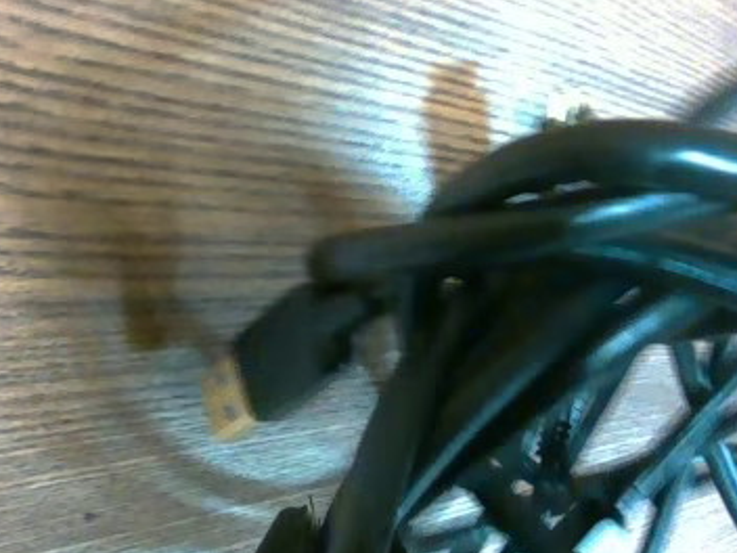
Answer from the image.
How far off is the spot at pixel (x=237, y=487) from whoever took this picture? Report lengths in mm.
134 mm.
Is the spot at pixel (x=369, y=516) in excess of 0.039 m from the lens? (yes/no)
Yes.
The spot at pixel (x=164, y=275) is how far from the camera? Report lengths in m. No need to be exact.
0.11 m.
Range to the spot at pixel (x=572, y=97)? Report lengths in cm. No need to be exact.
17 cm.
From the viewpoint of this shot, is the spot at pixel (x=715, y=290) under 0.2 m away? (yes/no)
Yes.
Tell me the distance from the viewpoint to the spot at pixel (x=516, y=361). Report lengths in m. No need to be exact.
0.09 m.
